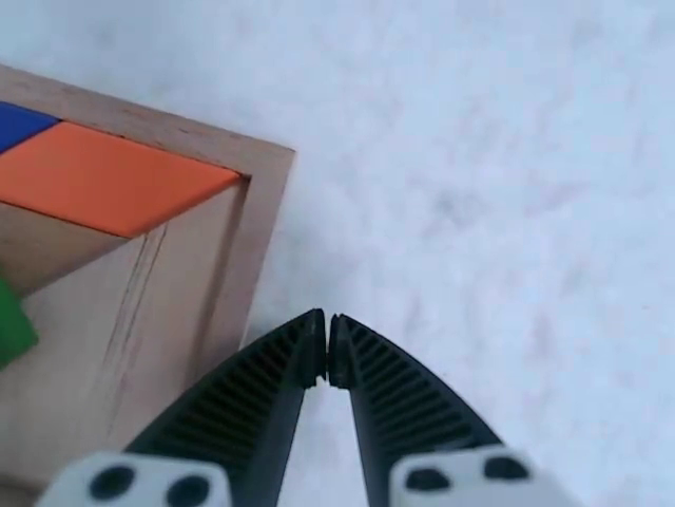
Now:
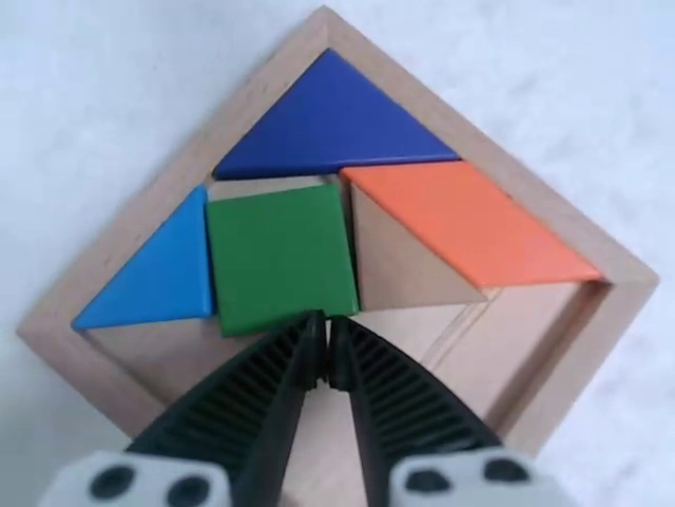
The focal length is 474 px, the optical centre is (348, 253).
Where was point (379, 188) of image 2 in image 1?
out of view
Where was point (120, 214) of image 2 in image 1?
out of view
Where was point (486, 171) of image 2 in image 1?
[90, 121]
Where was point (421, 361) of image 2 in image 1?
[117, 321]
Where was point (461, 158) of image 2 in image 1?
[60, 120]
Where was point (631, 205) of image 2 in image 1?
[259, 88]
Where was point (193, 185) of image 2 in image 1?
out of view
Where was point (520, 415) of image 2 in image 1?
[214, 330]
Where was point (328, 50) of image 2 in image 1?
out of view
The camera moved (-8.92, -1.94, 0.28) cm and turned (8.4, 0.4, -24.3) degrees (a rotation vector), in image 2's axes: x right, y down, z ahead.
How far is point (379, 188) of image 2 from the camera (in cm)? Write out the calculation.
In image 1: out of view, so can't triangulate
Estimated depth ≈ 12.4 cm
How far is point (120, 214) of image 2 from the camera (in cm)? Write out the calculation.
In image 1: out of view, so can't triangulate
Estimated depth ≈ 12.7 cm
